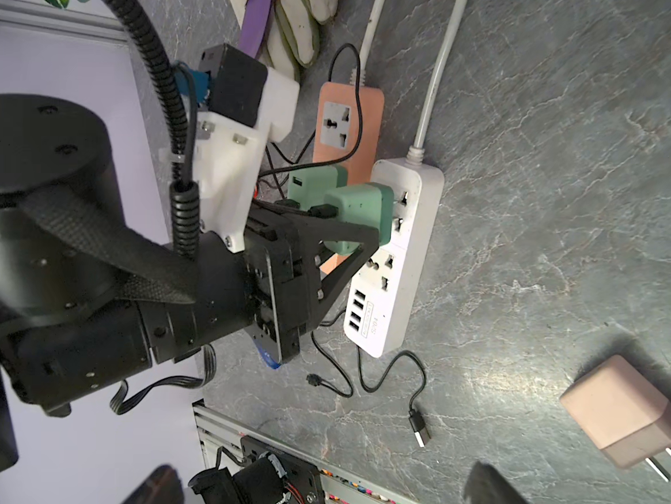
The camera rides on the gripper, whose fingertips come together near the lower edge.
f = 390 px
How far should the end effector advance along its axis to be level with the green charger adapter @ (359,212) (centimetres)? 19.4 cm
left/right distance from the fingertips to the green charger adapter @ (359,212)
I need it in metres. right by 0.025 m
